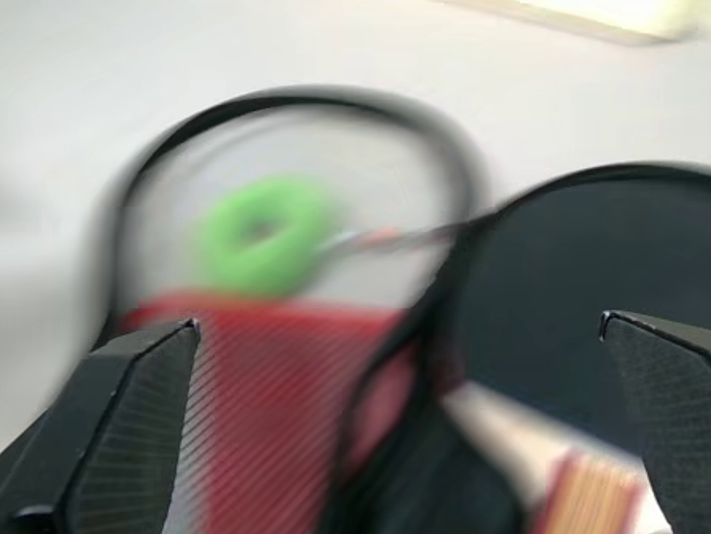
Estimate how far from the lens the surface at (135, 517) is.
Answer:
It's 7.4 cm away.
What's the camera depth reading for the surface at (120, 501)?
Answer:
About 7.0 cm from the camera.
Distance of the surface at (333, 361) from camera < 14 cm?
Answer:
No
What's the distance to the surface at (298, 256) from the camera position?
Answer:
Maybe 27.6 cm.
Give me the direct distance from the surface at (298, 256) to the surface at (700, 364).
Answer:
That's roughly 20.8 cm.
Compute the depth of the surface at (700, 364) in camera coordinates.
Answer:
It's about 8.1 cm away.
